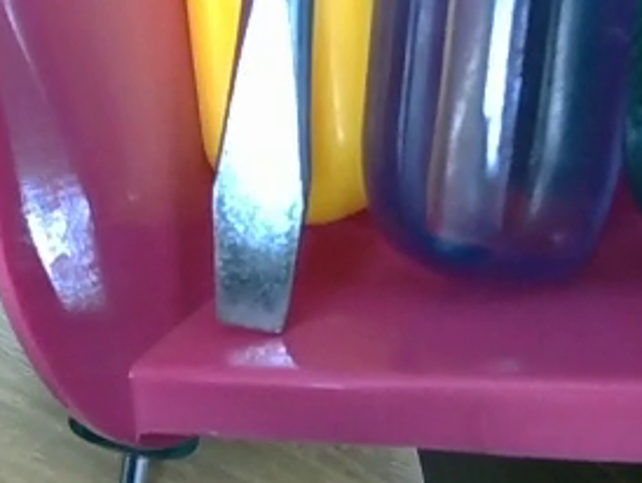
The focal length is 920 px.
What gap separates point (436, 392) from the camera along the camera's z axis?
2.96 inches

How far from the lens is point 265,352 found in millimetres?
83

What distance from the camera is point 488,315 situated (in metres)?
0.084

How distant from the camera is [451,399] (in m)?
0.075

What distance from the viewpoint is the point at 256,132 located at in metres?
0.084

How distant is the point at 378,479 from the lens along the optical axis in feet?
0.633

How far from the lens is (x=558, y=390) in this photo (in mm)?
73

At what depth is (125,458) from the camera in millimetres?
191
